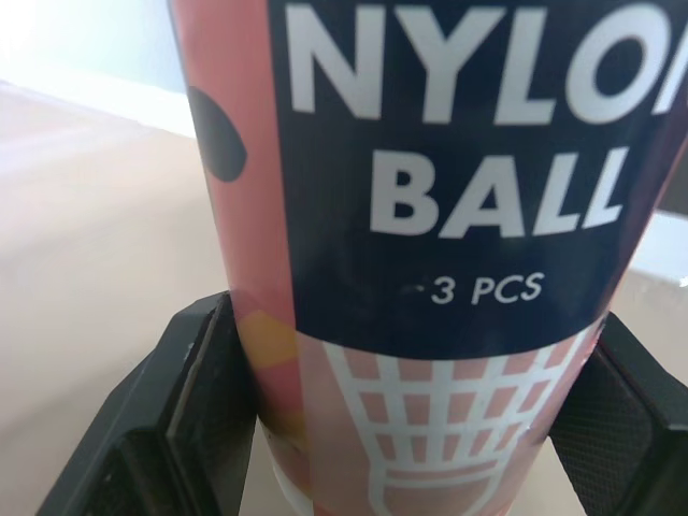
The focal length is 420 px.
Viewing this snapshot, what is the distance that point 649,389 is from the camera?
5.8cm

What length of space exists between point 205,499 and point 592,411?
61 mm

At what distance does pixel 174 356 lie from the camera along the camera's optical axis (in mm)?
61

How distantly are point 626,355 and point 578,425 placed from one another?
0.015 meters

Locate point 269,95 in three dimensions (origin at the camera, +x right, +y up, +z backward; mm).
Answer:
(-8, 17, -44)

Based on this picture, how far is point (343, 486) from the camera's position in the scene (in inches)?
2.64

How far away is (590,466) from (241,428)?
57 millimetres

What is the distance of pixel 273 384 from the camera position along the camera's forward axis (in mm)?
65

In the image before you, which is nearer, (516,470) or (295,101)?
(295,101)

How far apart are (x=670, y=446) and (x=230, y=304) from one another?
0.068m

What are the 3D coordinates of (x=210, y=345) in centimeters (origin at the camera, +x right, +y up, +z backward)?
(-2.1, -1.3, -6.5)

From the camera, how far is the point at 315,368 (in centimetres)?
5.8

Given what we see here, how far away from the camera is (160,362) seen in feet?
0.199

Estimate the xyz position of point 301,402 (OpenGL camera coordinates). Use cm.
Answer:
(-0.7, -2.1, -6.2)

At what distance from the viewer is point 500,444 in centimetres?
6.3

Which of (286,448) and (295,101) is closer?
(295,101)

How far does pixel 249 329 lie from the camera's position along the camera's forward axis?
63 millimetres

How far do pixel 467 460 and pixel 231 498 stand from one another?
0.122ft

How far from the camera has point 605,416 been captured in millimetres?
64
